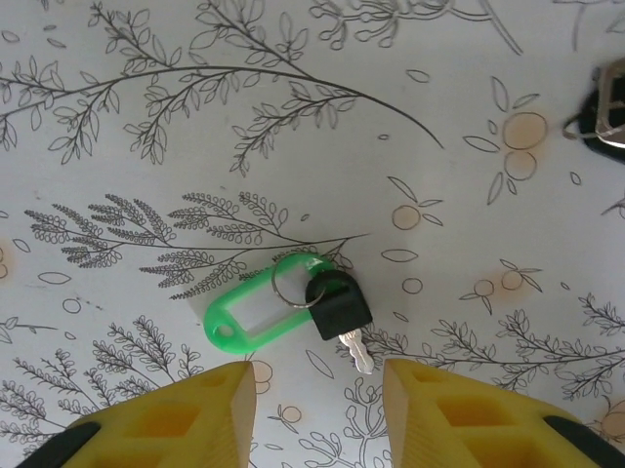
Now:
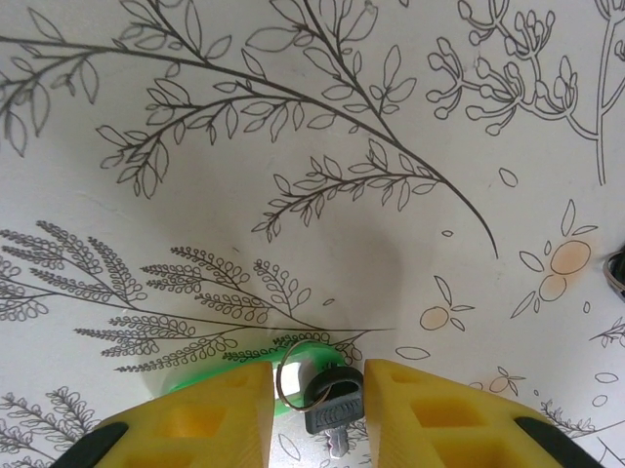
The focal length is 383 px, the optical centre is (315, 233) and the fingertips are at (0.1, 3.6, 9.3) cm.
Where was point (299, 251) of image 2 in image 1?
[267, 179]
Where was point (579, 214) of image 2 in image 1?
[510, 88]
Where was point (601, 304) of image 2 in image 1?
[591, 172]
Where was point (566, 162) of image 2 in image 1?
[469, 46]
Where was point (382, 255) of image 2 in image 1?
[334, 169]
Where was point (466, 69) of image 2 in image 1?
[342, 8]
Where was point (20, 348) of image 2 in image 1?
[112, 287]
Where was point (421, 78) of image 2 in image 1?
[310, 26]
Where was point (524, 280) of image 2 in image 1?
[483, 163]
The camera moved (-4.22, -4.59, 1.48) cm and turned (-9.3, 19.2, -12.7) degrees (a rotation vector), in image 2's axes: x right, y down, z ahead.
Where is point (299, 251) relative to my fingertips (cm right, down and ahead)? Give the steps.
Match in image 1: (267, 179)
Lens distortion: small
With the camera's turn undone = (267, 179) rotated by (9.3, -19.2, 12.7) degrees = (144, 78)
Disparity in y = 78 - 251 = -173 px
Pixels from centre = 78 - 233 = -155 px
Depth = (focal length × move down - pixels from centre × move ahead) / disparity = (383 × (-4.59) - (-155) × 1.48) / (-173) = (-1757.97 - (-229.4)) / (-173) = -1528.57 / (-173) = 8.8 cm
Right of the camera = (x - centre x) × depth / focal length = (299 - 315) × 8.8 / 383 = -0.4 cm
Down from the camera = (y - centre y) × depth / focal length = (251 - 233) × 8.8 / 383 = 0.4 cm
Offset = (right, down, depth) - fingertips = (-0.4, 0.4, 8.8) - (0.1, 3.6, 9.3) = (-0.5, -3.2, -0.5) cm
Is that point where the fingertips would close? no
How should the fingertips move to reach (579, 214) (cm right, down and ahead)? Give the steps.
Match in image 1: (510, 88)
Lens distortion: small
With the camera's turn undone = (510, 88) rotated by (9.3, -19.2, 12.7) degrees = (406, 66)
Disparity in x = 406 - 579 = -173 px
Pixels from centre = 406 - 315 = 91 px
Depth = (focal length × move right - pixels from centre × move ahead) / disparity = (383 × (-4.22) - 91 × 1.48) / (-173) = (-1616.26 - 134.68) / (-173) = -1750.94 / (-173) = 10.1 cm
Right of the camera = (x - centre x) × depth / focal length = (579 - 315) × 10.1 / 383 = 7.0 cm
Down from the camera = (y - centre y) × depth / focal length = (214 - 233) × 10.1 / 383 = -0.5 cm
Offset = (right, down, depth) - fingertips = (7.0, -0.5, 10.1) - (0.1, 3.6, 9.3) = (6.9, -4.1, 0.8) cm
Is that point where the fingertips would close? no
